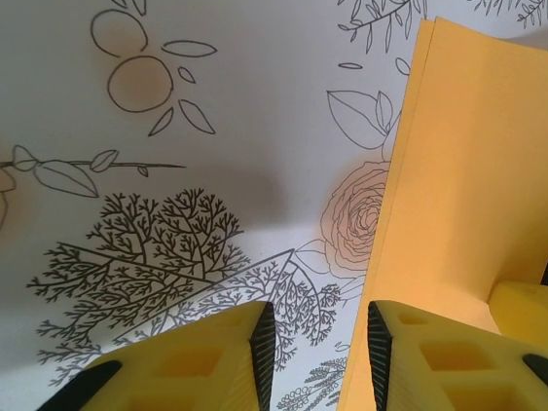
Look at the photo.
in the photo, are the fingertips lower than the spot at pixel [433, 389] No.
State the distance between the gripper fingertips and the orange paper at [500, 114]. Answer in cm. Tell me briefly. The distance separating the orange paper at [500, 114] from the fingertips is 9.5cm.
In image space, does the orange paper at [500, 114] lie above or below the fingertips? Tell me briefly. In the image, the orange paper at [500, 114] is above the fingertips.
